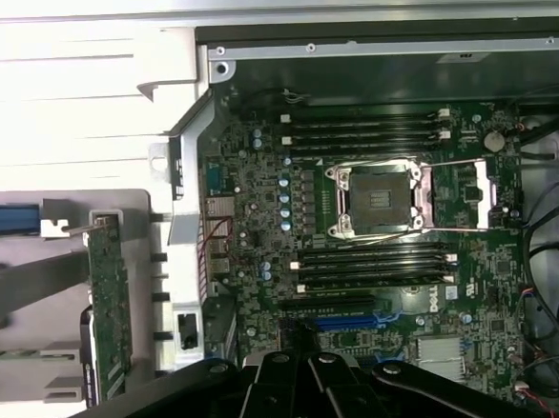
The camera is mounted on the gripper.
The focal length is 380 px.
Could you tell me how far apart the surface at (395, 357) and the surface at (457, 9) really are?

about 35.1 cm

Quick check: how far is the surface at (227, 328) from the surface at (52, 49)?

about 31.9 cm

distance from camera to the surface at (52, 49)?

about 36.7 cm

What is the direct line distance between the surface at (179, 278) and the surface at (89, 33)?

about 29.7 cm

